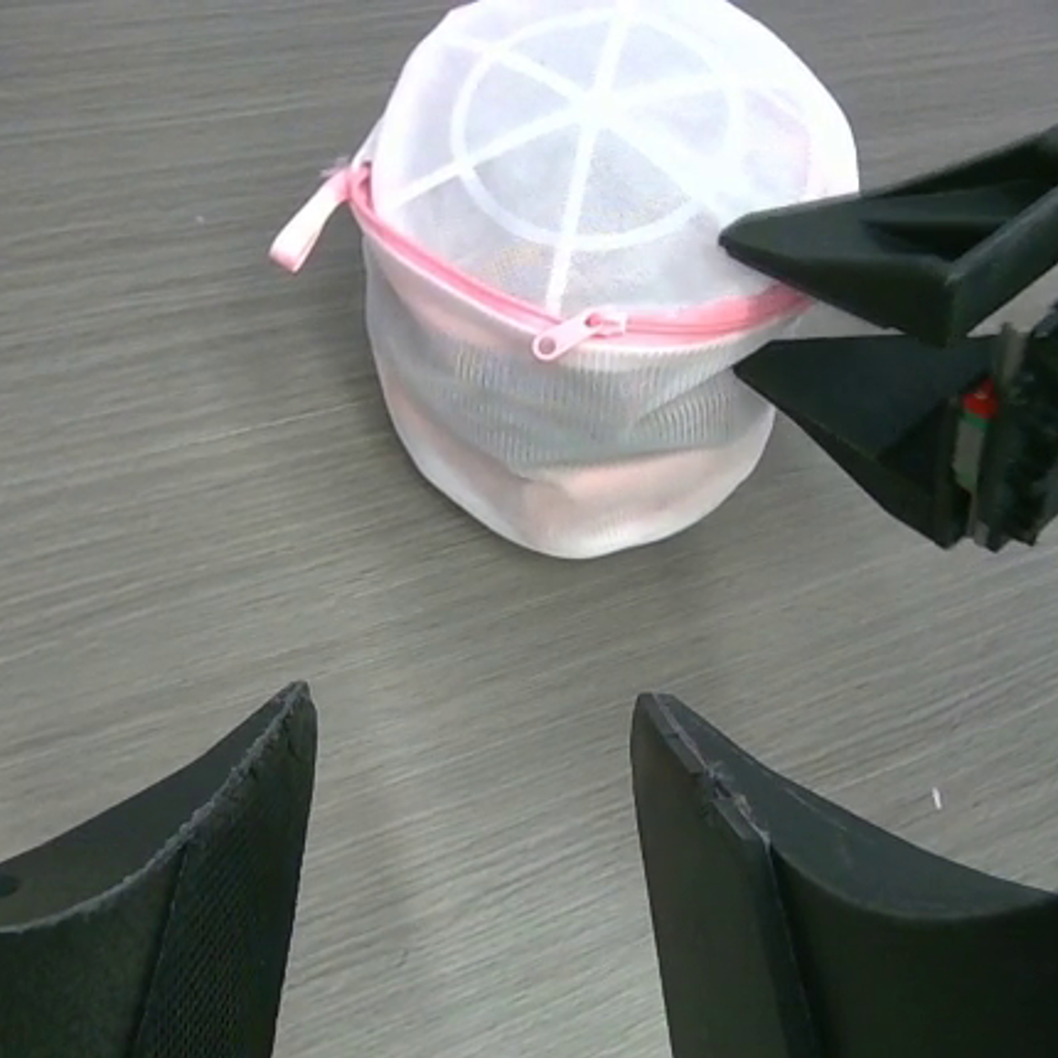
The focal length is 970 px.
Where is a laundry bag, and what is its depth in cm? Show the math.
Position in the image: (559, 161)
Edges: (387, 103), (738, 358)
Size in the image = sqrt((738 - 387)**2 + (358 - 103)**2) = 434 px
Physical size ~ 14.1 cm
Depth = focal length * physical size / size in the image = 970 * 14.1 / 434 = 31.5 cm
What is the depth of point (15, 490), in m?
0.365
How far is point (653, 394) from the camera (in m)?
0.300
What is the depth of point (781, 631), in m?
0.421
